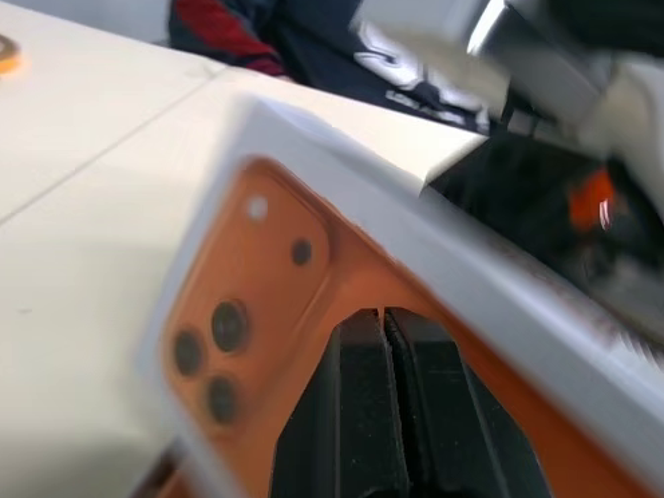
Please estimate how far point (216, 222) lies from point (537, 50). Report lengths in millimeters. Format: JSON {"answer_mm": 89}
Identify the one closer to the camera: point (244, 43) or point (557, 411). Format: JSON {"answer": "point (557, 411)"}
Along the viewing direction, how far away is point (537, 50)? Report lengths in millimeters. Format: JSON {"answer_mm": 98}
